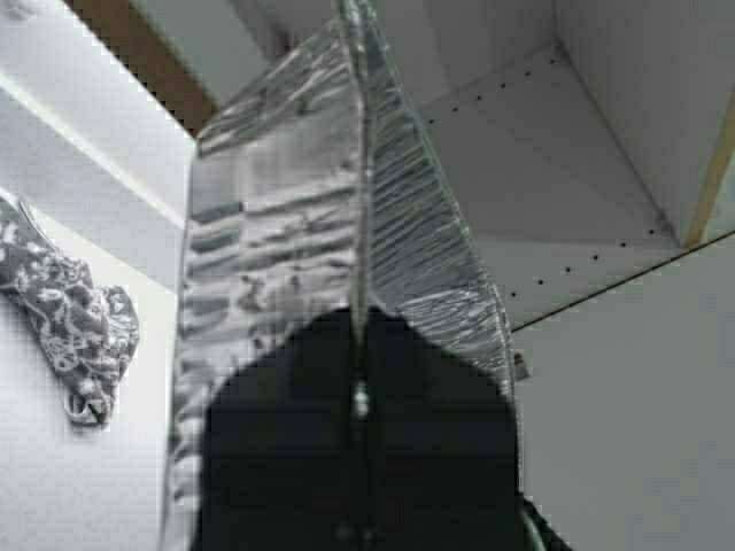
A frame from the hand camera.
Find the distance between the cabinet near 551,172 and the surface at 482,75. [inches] approx. 6.0 inches
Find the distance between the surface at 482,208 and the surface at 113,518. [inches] approx. 19.8 inches
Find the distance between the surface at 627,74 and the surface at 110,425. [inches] approx. 24.6 inches
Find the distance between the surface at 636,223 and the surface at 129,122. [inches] approx. 21.2 inches
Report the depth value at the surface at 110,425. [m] approx. 0.793 meters
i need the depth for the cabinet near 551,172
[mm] approx. 847 millimeters
